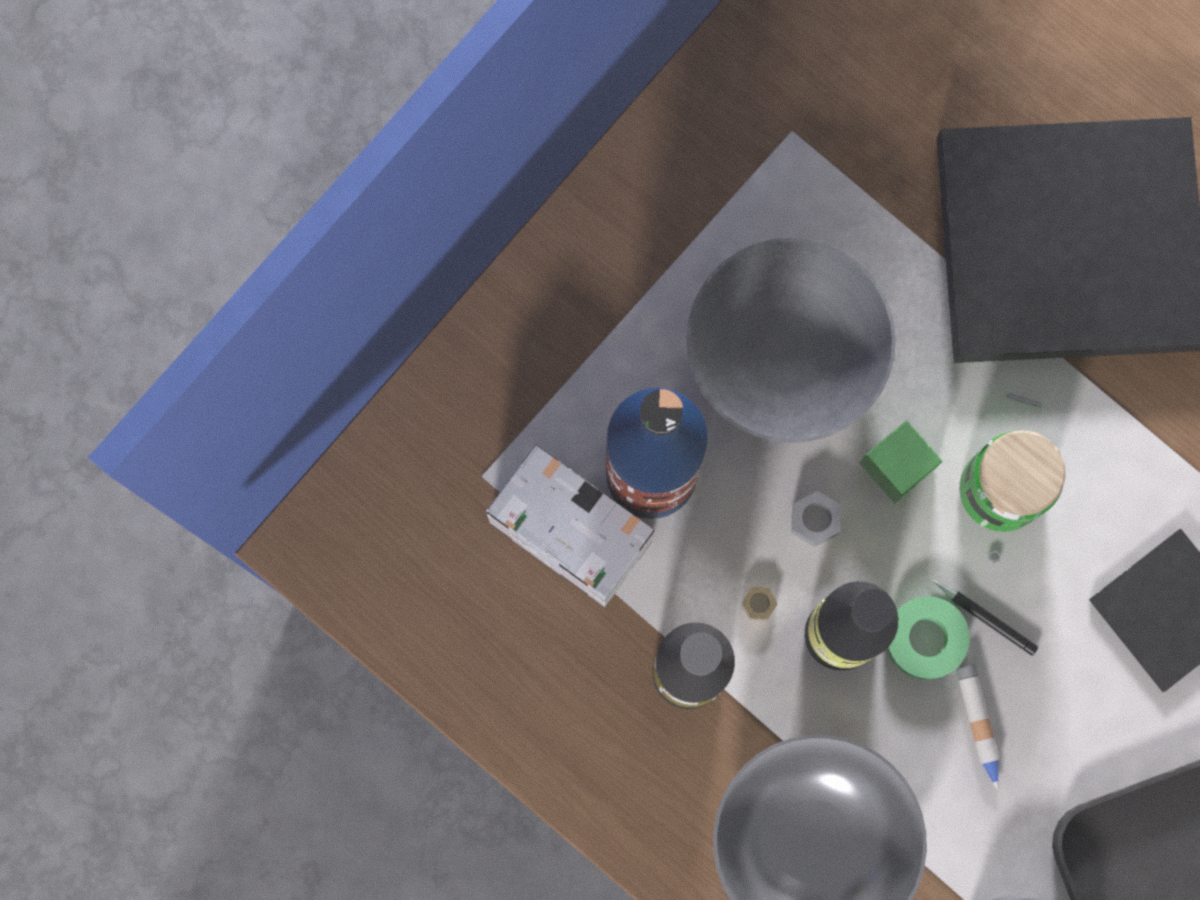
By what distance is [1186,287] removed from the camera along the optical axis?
6.175 ft

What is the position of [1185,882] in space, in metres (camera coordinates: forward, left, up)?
(1.829, -0.474, -0.350)

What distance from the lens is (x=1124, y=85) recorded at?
6.366ft

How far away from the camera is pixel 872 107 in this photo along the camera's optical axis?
1.937 m

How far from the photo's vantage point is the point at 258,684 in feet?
8.647

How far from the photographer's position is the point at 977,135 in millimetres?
1903

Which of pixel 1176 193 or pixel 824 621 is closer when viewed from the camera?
pixel 824 621

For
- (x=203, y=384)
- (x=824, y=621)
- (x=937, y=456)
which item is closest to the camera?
(x=203, y=384)

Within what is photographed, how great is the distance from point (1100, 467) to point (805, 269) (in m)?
0.297

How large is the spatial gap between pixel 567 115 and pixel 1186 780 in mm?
768

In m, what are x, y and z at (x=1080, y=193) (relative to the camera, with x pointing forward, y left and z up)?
(1.895, -0.403, 0.215)

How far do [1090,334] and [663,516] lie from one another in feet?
1.264

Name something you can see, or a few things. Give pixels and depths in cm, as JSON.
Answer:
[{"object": "nut", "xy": [824, 504], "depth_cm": 186.0}, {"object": "box", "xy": [570, 525], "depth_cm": 179.6}]

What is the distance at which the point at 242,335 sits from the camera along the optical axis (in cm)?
160.6

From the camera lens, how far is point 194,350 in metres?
1.587

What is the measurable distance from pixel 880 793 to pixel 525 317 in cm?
49.2

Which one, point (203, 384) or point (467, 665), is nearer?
point (203, 384)

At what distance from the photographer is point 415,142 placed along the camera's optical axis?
163.0cm
